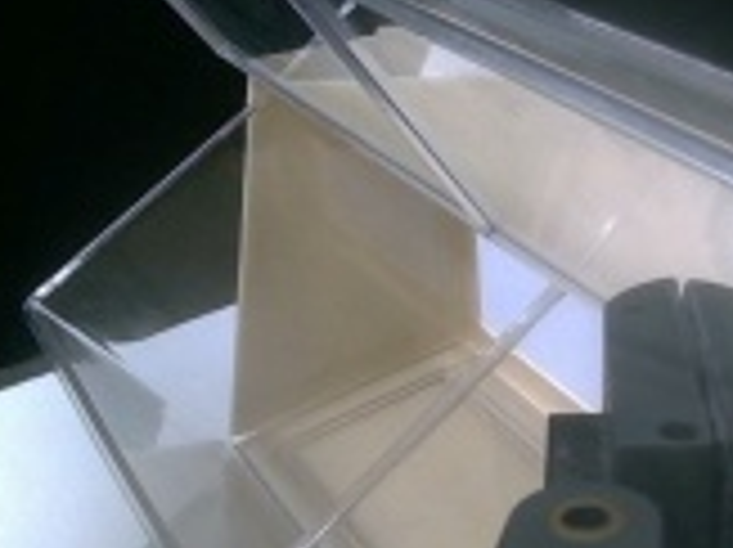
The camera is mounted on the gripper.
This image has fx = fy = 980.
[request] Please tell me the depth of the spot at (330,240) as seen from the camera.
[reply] about 32.4 cm
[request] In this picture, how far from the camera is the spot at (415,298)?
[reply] about 34.9 cm
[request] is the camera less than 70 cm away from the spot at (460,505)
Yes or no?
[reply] yes
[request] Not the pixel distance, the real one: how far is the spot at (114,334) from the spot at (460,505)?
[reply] about 10.8 cm
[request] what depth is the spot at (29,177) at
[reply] about 100.1 cm
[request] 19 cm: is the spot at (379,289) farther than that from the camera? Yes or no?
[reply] yes
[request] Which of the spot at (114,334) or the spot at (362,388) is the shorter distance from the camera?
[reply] the spot at (114,334)
